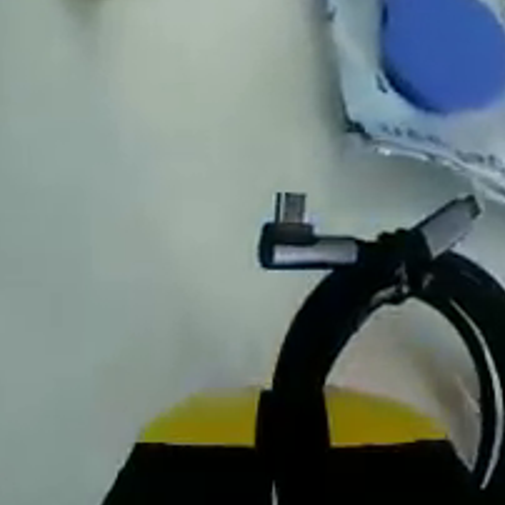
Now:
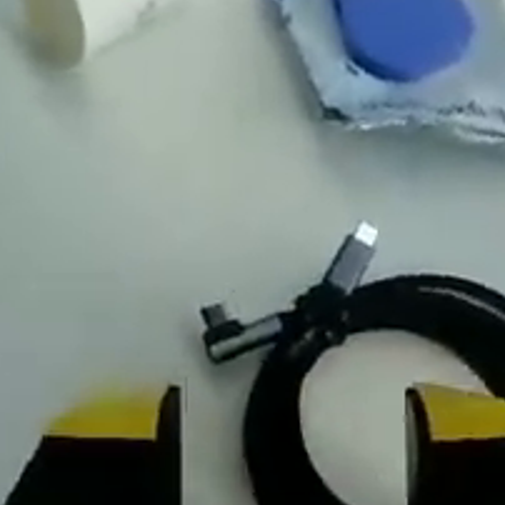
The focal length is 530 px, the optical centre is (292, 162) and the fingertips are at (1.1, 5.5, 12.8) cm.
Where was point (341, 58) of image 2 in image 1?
[374, 71]
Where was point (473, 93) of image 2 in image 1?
[496, 146]
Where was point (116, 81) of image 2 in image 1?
[143, 25]
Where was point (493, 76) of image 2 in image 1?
out of view
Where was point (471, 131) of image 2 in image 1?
[486, 185]
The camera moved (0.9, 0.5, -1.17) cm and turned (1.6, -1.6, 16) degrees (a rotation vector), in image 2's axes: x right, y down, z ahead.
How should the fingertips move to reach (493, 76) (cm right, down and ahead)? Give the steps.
Match in image 1: out of view, so can't triangulate
Depth ~ 24.1 cm
Right of the camera ~ 9.7 cm
Down from the camera ~ -4.2 cm
From the fingertips = (right, down, depth) - fingertips = (9.7, -4.2, 24.1) - (1.1, 5.5, 12.8) = (8.6, -9.7, 11.3) cm
Between the fingers? no
